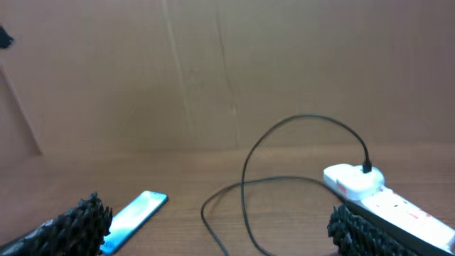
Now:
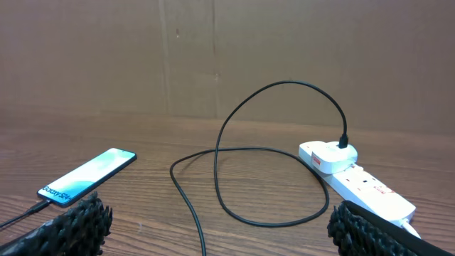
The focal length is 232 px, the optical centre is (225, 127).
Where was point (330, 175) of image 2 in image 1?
[359, 201]
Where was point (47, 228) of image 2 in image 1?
on the gripper
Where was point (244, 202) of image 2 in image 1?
[276, 237]
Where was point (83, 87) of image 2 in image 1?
[113, 132]
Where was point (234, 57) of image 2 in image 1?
[248, 89]
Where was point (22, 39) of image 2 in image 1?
[59, 97]
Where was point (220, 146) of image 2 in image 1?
[245, 179]
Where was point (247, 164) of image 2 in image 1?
[273, 196]
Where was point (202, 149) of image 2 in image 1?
[229, 183]
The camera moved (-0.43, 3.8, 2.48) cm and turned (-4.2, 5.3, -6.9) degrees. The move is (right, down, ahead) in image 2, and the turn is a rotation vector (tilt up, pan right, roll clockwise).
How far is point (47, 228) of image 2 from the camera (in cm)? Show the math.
In image 1: it moves with the camera, so can't triangulate
Depth ~ 6.7 cm
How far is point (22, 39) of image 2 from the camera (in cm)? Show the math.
In image 1: (59, 97)
Lens distortion: small
With the camera's turn undone = (59, 97) rotated by (4.2, -5.3, 6.9) degrees = (28, 54)
Shift in y = 54 - 39 = 15 px
Pixels from centre = 54 - 127 = -73 px
Depth = (focal length * move down - pixels from centre * move ahead) / shift = (232 * 3.8 - (-73) * 2.48) / 15 = (881.6 - (-181.04)) / 15 = 1062.64 / 15 = 70.8 cm
